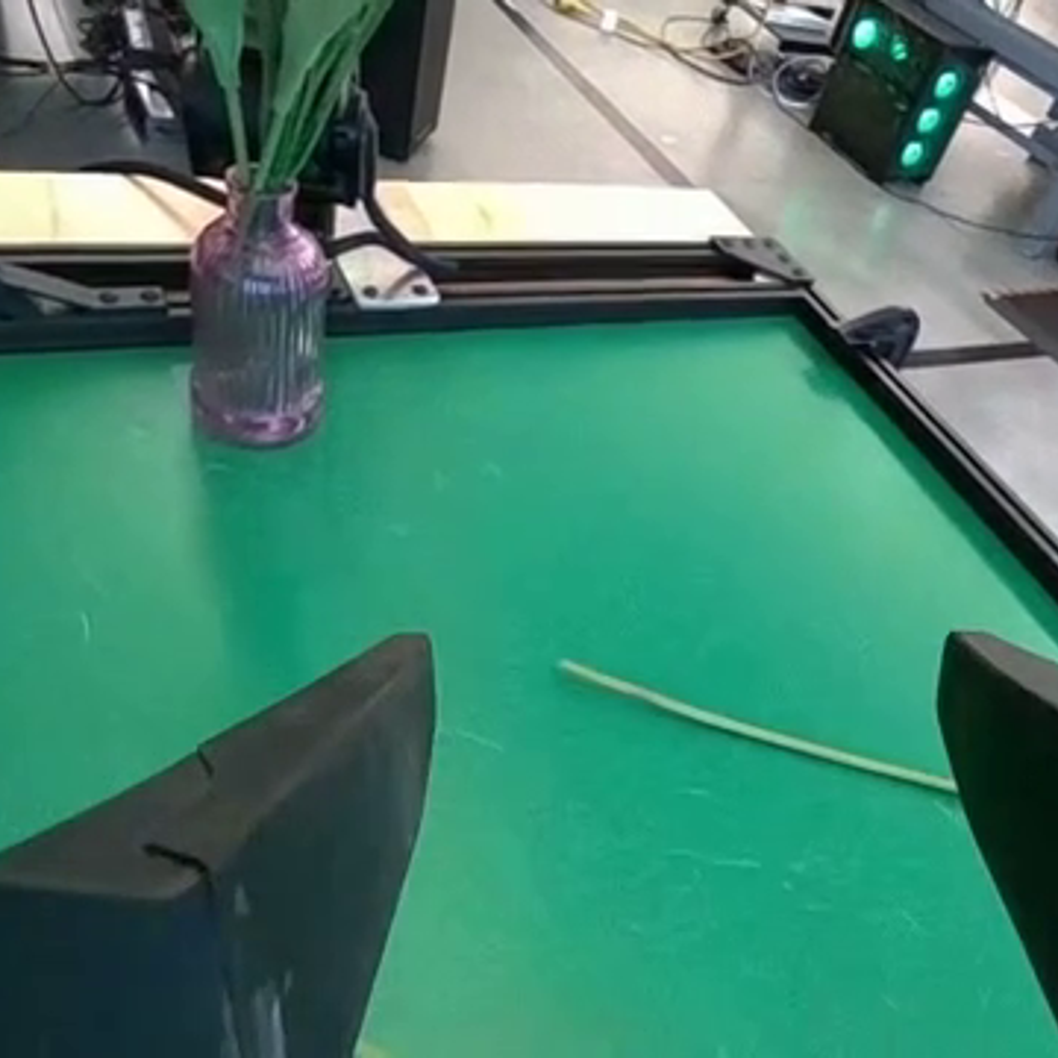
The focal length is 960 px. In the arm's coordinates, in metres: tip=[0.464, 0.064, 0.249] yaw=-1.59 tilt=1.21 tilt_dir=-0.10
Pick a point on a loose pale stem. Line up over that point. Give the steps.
Loose pale stem: at (759, 733)
Going straight down, the gripper lands: below the picture
Error right in the picture ~ 0.113 m
Error up in the picture ~ 0.186 m
Picture right, in the arm's axes = (cos(yaw), sin(yaw)) = (cos(-1.59), sin(-1.59)) = (-0.019, -1.000)
Picture up, in the arm's axes = (-sin(yaw), cos(yaw)) = (1.000, -0.019)
Move = error right * picture right + error up * picture up = 0.113 * (-0.019, -1.000) + 0.186 * (1.000, -0.019) = (0.184, -0.117) m
New position = tip + move = (0.464, 0.064) + (0.184, -0.117) = (0.648, -0.053) m
Length of the move = sqrt(0.184**2 + (-0.117)**2) = 0.218 m
Lined up before moving (within 0.02 m)? 0.218 >= 0.02, so no
